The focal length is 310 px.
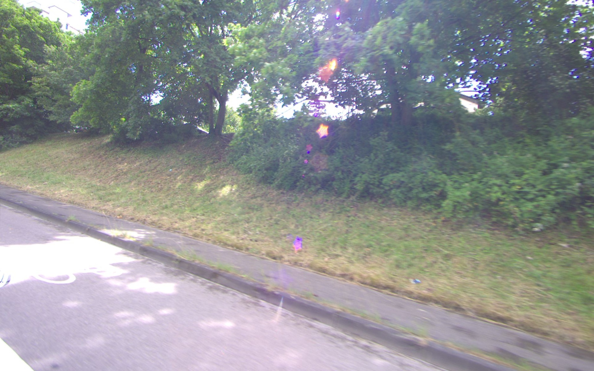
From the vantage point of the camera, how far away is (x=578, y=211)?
19.5 feet

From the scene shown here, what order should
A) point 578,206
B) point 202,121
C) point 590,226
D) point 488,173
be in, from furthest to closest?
1. point 202,121
2. point 488,173
3. point 578,206
4. point 590,226

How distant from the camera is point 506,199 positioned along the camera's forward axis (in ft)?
23.6

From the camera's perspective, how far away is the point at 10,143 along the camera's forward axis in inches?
951

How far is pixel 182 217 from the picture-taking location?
28.6ft

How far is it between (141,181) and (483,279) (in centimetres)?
1251

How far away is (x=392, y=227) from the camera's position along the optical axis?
6975mm

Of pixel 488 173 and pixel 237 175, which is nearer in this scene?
pixel 488 173

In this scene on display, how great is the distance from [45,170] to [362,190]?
17624mm

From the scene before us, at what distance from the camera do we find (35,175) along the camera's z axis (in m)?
15.6

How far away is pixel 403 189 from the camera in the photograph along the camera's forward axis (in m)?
7.78

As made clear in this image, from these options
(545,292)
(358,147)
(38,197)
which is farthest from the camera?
(38,197)

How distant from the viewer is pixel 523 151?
8155 millimetres

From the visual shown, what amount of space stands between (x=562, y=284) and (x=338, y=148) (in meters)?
7.80

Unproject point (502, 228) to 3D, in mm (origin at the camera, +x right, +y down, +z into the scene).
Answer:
(4291, 695, 6404)

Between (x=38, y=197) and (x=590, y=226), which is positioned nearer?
(x=590, y=226)

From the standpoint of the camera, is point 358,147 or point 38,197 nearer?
point 358,147

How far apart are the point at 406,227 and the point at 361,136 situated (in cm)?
533

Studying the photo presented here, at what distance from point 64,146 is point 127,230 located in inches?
822

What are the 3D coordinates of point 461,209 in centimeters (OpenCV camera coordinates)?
(381, 34, 714)

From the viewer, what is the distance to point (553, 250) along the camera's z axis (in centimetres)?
555

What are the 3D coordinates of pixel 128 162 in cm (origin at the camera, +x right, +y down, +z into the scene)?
(-883, -159, 1588)

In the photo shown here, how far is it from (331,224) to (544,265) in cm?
410
